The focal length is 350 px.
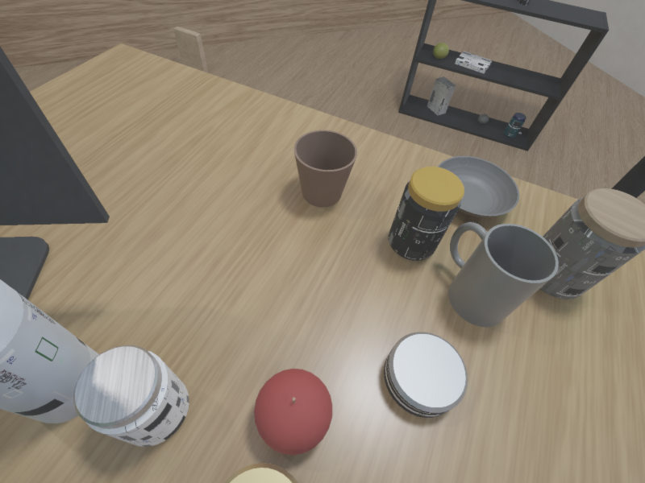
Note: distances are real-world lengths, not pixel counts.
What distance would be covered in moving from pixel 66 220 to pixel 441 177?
15.73 inches

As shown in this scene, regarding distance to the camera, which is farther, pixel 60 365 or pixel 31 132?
pixel 60 365

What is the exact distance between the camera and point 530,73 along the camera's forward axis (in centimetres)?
180.9

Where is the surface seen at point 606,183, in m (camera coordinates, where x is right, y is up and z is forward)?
(1.462, 0.297, 1.824)

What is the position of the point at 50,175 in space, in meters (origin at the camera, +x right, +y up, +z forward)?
(-0.218, 0.053, 0.284)

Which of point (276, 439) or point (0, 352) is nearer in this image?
point (0, 352)

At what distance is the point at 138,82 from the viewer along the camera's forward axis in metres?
0.717

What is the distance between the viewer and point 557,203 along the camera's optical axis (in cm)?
59.1

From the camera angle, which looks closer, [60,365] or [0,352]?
[0,352]

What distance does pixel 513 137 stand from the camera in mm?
1974

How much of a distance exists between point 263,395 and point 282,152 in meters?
0.417

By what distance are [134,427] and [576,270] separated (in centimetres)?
49.3

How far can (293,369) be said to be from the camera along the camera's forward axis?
1.145ft

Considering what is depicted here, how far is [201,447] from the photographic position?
1.151 feet

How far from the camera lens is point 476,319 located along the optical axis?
44.0 cm

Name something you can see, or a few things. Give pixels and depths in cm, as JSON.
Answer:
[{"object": "can", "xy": [425, 374], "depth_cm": 37.3}, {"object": "jar", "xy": [425, 212], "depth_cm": 42.0}, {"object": "cup", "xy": [324, 157], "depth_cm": 55.5}]

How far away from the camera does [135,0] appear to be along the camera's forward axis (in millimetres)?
2056

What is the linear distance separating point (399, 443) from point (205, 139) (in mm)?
549
